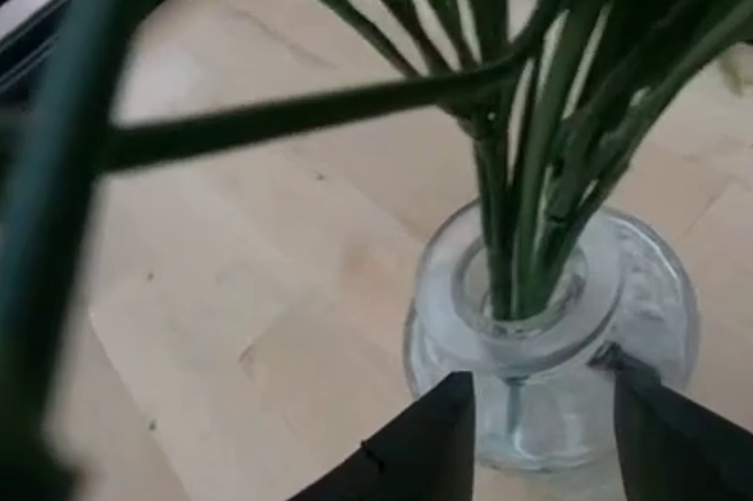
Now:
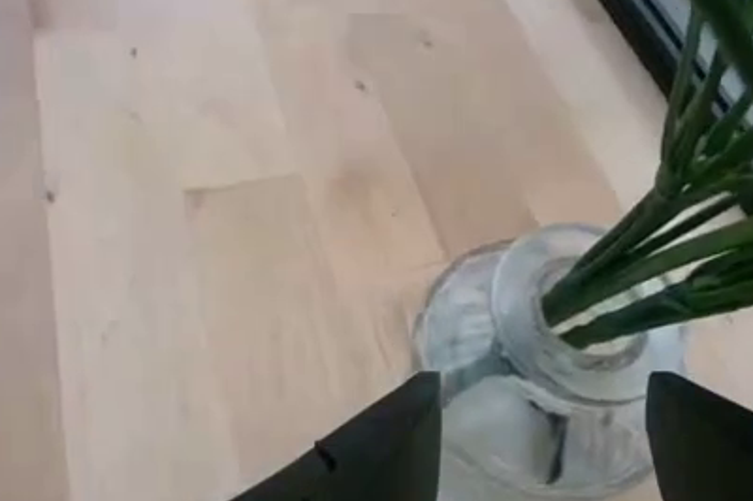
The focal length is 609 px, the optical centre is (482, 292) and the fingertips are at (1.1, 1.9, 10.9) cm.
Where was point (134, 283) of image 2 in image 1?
[239, 453]
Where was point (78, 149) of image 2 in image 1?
[152, 376]
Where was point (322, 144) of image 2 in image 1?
[318, 246]
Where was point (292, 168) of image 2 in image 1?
[305, 283]
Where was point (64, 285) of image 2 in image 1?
[195, 486]
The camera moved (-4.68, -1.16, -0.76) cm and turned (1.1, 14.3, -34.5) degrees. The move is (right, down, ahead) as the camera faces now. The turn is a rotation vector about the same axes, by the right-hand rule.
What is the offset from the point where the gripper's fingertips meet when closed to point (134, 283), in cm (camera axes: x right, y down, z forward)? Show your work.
Same point in image 1: (239, 453)
Lens distortion: small
With the camera's turn undone = (239, 453) rotated by (-1.1, -14.3, 34.5) degrees = (-18, 249)
Disparity in x = -18 - 134 = -152 px
Pixels from centre = -18 - 482 = -500 px
Depth = (focal length × move right - pixels from centre × move ahead) / disparity = (609 × (-4.68) - (-500) × (-0.76)) / (-152) = (-2850.12 - 380) / (-152) = -3230.12 / (-152) = 21.3 cm
Right of the camera = (x - centre x) × depth / focal length = (134 - 482) × 21.3 / 609 = -12.2 cm
Down from the camera = (y - centre y) × depth / focal length = (283 - 292) × 21.3 / 609 = -0.3 cm
From the fingertips = (right, down, depth) - fingertips = (-12.2, -0.3, 21.3) - (1.1, 1.9, 10.9) = (-13.3, -2.2, 10.4) cm
Between the fingers? no
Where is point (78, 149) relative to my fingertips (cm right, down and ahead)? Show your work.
Same point in image 1: (152, 376)
Lens distortion: small
With the camera's turn undone = (152, 376) rotated by (-1.1, -14.3, 34.5) degrees = (-62, 113)
Disparity in x = -62 - 78 = -140 px
Pixels from centre = -62 - 482 = -544 px
Depth = (focal length × move right - pixels from centre × move ahead) / disparity = (609 × (-4.68) - (-544) × (-0.76)) / (-140) = (-2850.12 - 413.44) / (-140) = -3263.56 / (-140) = 23.3 cm
Right of the camera ≈ -15.7 cm
Down from the camera ≈ -5.5 cm
From the fingertips = (right, down, depth) - fingertips = (-15.7, -5.5, 23.3) - (1.1, 1.9, 10.9) = (-16.8, -7.4, 12.4) cm
Between the fingers? no
